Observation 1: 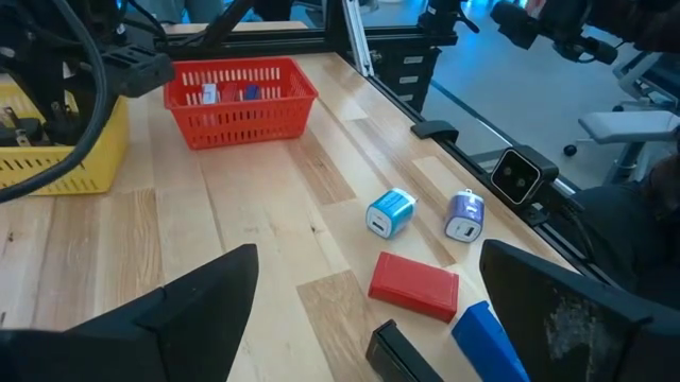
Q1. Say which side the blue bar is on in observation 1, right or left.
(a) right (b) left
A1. (a)

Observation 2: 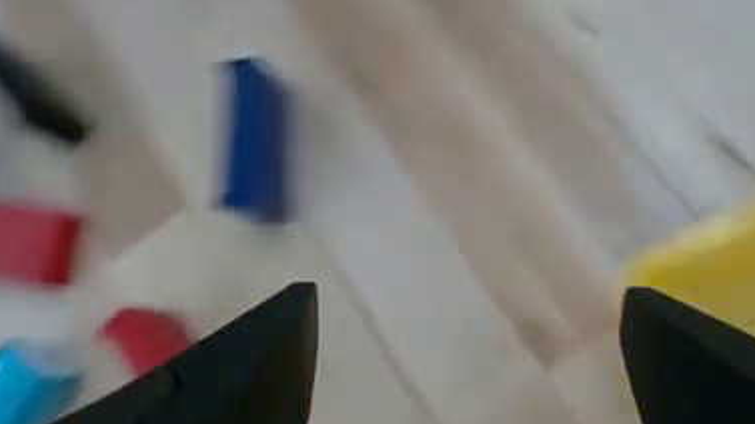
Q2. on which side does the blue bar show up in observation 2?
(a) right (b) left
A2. (b)

